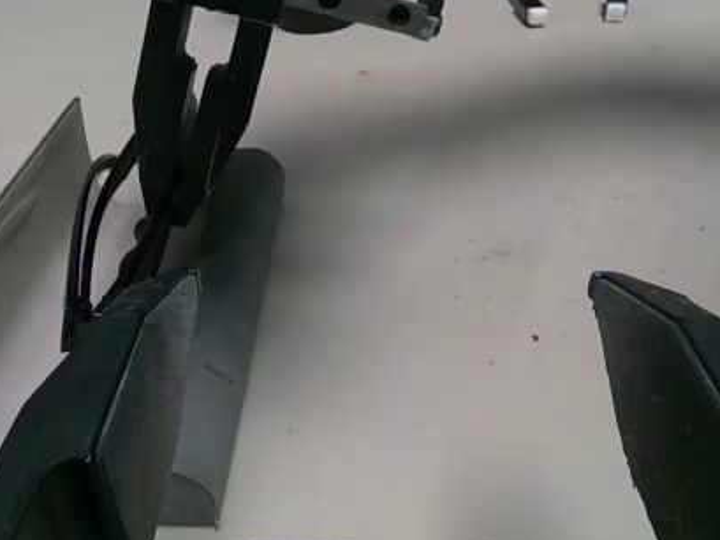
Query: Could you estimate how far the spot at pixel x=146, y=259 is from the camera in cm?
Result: The camera's distance to the spot at pixel x=146, y=259 comes out to 20.5 centimetres.
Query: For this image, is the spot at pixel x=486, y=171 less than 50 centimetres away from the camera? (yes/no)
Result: yes
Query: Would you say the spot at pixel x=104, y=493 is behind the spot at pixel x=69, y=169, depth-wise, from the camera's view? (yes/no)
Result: no
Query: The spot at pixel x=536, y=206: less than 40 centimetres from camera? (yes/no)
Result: yes
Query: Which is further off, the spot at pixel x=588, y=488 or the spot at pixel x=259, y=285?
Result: Of the spot at pixel x=588, y=488 and the spot at pixel x=259, y=285, the one sitting further away is the spot at pixel x=259, y=285.
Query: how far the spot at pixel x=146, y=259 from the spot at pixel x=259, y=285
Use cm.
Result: Straight-line distance, the spot at pixel x=146, y=259 to the spot at pixel x=259, y=285: 4.2 centimetres.
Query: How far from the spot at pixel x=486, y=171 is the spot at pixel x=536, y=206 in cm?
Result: The direct distance between the spot at pixel x=536, y=206 and the spot at pixel x=486, y=171 works out to 3.2 centimetres.
